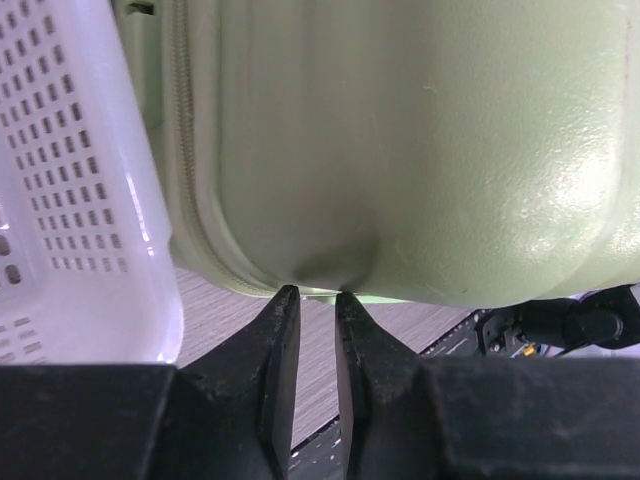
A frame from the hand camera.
How do the spot at (159, 356) and the spot at (633, 89) compare, which is closer to the camera?

spot at (633, 89)

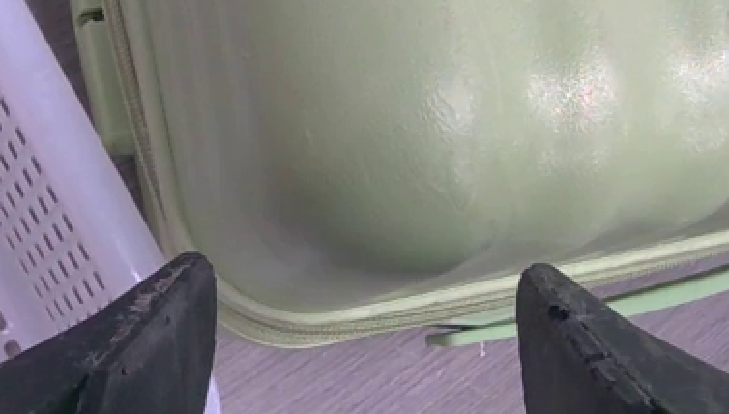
How do the spot at (188, 221) and the spot at (20, 163) compare, which is closer to the camera?

spot at (188, 221)

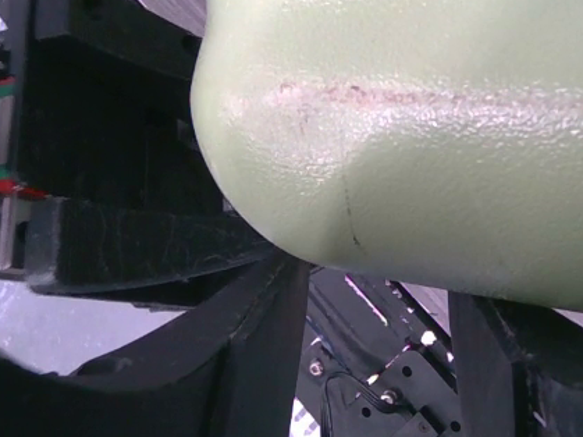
How do the spot at (155, 320) and the spot at (9, 67) compare, which is closer to the camera?

spot at (9, 67)

